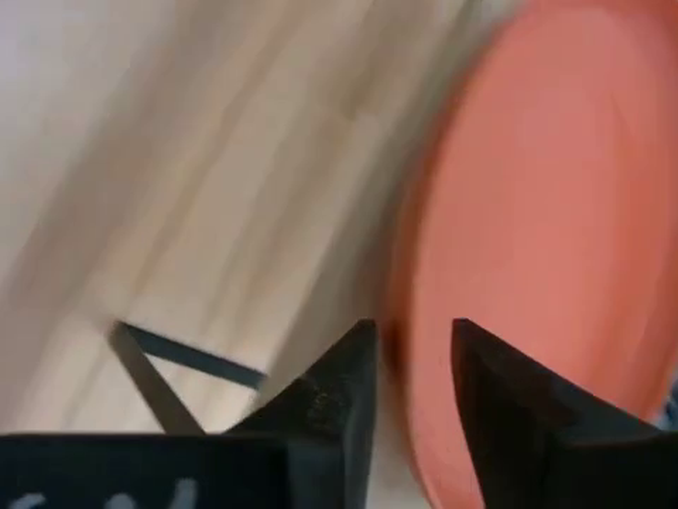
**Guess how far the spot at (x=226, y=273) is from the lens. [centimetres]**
Maybe 26.8 centimetres.

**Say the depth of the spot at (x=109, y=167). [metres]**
The camera is 0.226 metres from the spot at (x=109, y=167).

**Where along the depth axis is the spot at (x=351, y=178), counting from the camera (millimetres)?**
Roughly 305 millimetres.

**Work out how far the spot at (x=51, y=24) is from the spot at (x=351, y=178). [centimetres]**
My estimate is 17.1 centimetres.

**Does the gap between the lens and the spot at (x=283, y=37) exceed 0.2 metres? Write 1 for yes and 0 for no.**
1

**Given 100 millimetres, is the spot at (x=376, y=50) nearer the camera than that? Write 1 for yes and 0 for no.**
0

